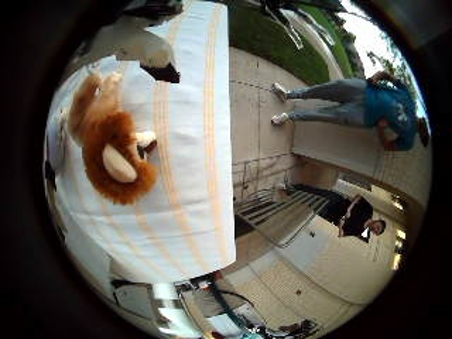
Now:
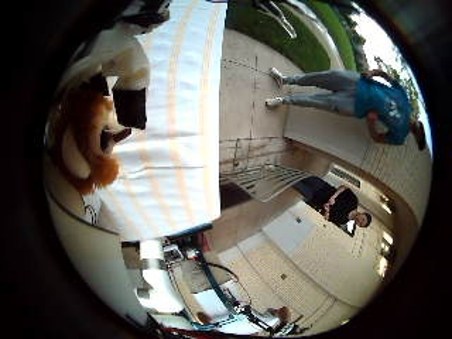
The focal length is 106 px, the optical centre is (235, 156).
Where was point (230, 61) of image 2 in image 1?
[232, 81]
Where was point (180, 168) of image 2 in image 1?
[190, 233]
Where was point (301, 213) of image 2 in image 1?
[314, 227]
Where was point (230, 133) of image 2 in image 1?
[238, 156]
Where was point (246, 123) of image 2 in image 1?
[253, 144]
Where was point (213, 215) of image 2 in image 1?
[228, 261]
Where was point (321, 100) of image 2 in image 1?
[329, 114]
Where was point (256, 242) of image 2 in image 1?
[268, 260]
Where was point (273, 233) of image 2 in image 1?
[286, 250]
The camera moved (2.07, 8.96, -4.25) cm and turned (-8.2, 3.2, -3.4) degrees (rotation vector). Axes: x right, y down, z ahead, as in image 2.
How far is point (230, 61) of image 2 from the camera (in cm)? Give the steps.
Same point in image 1: (232, 81)
Lens distortion: too large to triangulate
Depth by eye ≈ 79.8 cm
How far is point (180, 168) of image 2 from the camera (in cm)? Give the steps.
Same point in image 1: (190, 233)
Lens distortion: too large to triangulate
Depth by eye ≈ 22.1 cm
